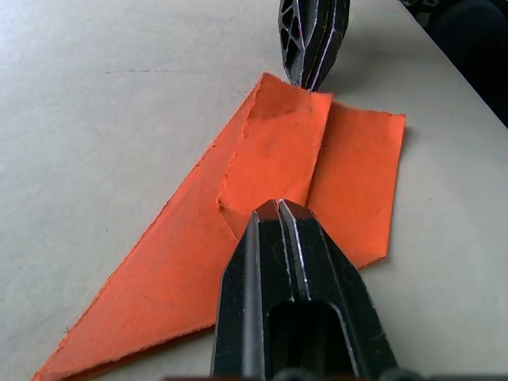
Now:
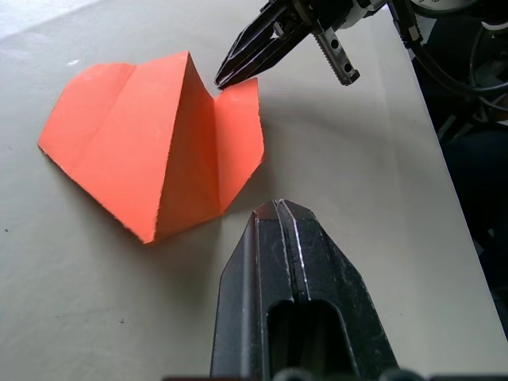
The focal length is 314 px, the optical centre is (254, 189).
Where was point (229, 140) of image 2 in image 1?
moved
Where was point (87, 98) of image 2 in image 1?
out of view
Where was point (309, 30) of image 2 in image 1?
out of view
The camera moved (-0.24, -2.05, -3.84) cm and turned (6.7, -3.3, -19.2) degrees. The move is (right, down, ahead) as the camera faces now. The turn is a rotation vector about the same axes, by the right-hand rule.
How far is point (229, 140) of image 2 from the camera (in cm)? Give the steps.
Match in image 1: it moved, so can't triangulate
Estimated depth ~ 18.0 cm
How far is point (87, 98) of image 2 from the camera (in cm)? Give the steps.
Match in image 1: out of view, so can't triangulate
Estimated depth ~ 17.9 cm
